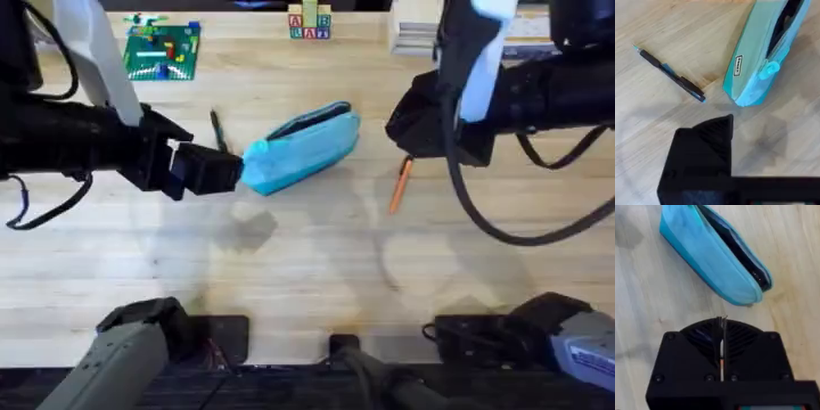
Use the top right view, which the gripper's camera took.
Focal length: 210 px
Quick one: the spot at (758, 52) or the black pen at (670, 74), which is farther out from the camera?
the black pen at (670, 74)
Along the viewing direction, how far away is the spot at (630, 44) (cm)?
35.4 cm
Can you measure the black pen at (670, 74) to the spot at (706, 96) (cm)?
7.0 cm
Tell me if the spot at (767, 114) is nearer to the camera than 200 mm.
no
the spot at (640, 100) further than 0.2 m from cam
yes
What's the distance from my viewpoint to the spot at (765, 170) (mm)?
362 mm
